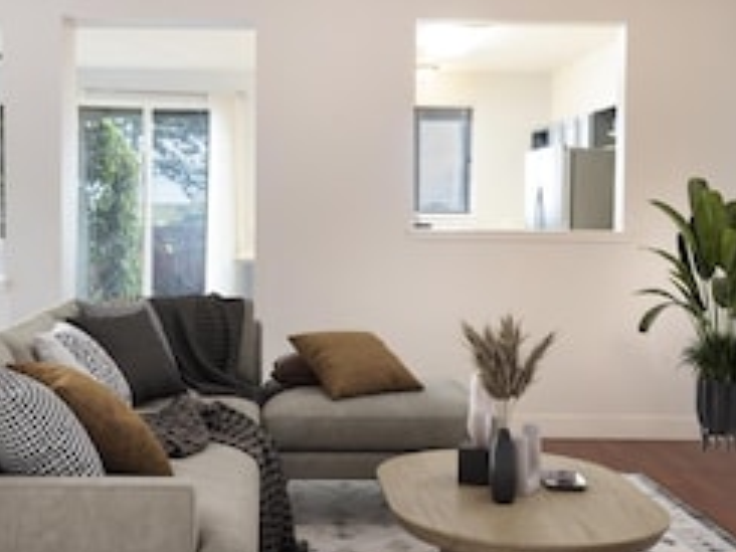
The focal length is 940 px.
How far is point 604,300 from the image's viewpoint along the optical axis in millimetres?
5541

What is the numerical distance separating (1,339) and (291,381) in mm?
1552

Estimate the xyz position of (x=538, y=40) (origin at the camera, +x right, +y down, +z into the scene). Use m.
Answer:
(1.30, -1.84, 7.35)

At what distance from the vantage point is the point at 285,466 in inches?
152

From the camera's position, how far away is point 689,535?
3.91 m

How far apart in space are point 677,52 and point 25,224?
3.83m

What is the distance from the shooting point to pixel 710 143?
5538 millimetres

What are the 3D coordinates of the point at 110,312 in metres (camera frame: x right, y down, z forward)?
(-1.15, 0.16, 4.05)

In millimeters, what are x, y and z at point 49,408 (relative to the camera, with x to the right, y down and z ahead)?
(-822, 339, 2361)

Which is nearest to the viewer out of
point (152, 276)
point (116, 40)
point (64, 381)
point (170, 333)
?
point (64, 381)

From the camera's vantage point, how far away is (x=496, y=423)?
298 centimetres

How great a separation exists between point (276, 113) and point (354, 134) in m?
0.46

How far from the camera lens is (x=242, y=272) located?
26.6 ft

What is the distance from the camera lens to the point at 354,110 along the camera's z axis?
5300 millimetres

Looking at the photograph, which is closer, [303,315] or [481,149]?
[303,315]

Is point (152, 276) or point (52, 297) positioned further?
point (152, 276)

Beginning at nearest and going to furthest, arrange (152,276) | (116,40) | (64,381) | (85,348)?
(64,381)
(85,348)
(116,40)
(152,276)

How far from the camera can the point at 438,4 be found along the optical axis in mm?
5293

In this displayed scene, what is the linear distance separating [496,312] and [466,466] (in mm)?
2477

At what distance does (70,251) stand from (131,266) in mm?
2873

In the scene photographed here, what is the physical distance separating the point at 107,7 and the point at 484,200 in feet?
15.5

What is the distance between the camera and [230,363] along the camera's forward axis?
14.4 ft

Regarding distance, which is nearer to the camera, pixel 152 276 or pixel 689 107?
pixel 689 107
